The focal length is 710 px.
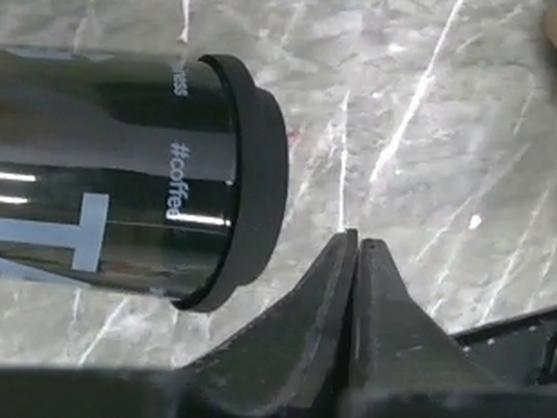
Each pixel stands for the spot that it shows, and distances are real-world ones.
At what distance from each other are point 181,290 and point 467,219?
210 mm

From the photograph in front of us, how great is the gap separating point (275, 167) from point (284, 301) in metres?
0.118

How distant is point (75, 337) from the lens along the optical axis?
0.306 metres

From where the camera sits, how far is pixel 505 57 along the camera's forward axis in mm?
355

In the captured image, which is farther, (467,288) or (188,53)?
(467,288)

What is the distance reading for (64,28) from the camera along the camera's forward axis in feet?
0.844

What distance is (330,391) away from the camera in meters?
0.077

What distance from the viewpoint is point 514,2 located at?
34.4 cm

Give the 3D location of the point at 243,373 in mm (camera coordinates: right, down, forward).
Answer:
(-4, 18, 79)

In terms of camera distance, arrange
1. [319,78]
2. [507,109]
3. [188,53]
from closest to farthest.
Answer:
1. [188,53]
2. [319,78]
3. [507,109]

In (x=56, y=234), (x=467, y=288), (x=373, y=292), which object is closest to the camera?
(x=373, y=292)

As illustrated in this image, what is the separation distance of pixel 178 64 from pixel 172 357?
6.07 inches

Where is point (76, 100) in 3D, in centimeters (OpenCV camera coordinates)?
(-5.5, -3.1, 20.6)

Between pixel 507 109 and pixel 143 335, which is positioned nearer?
pixel 143 335

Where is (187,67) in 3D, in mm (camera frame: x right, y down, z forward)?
(-28, -44, 226)

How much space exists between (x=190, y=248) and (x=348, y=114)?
135mm

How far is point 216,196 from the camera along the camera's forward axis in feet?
0.696

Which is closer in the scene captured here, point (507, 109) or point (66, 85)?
point (66, 85)

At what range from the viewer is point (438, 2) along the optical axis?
323 millimetres

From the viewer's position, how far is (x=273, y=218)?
0.734ft

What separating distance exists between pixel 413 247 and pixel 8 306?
0.638 feet

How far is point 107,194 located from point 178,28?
0.096 metres

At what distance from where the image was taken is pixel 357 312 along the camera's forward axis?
101 millimetres
